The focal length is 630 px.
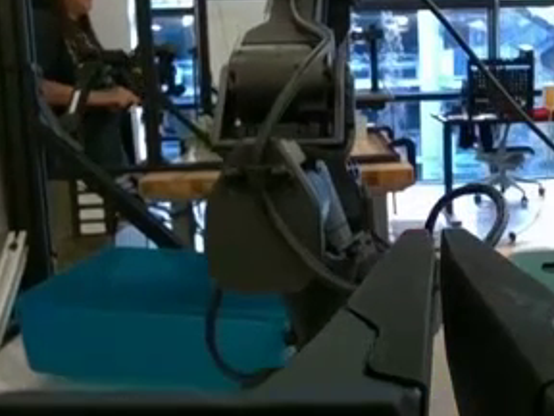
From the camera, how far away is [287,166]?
31.0cm

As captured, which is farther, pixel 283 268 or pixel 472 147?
pixel 472 147

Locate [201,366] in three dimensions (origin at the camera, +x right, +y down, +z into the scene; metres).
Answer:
(-0.055, 0.121, 0.511)

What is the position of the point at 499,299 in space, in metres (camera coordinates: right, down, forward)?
(0.028, 0.012, 0.076)

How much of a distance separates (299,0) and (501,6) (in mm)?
4371

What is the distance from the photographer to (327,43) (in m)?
0.384

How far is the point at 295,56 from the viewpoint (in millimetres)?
378

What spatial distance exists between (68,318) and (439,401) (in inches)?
12.03

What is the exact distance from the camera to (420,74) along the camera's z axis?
4.345m

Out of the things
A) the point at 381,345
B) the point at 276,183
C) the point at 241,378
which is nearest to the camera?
the point at 381,345

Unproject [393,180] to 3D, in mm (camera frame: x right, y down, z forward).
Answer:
(297, -71, 1575)

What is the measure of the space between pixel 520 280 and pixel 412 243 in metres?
0.020

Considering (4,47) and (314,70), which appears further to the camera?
(4,47)

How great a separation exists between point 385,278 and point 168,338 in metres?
0.448

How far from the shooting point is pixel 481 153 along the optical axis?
13.353ft

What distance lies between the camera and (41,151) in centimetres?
77.8

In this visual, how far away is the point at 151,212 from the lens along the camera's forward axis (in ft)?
2.572

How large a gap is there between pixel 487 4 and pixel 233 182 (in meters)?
4.516

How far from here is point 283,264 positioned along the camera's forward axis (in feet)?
1.028

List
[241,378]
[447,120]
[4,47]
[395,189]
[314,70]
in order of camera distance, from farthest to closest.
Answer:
[447,120] > [395,189] > [4,47] > [241,378] > [314,70]

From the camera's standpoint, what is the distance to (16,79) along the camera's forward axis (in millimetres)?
757

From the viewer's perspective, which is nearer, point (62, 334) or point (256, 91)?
point (256, 91)

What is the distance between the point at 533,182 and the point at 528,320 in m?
4.428
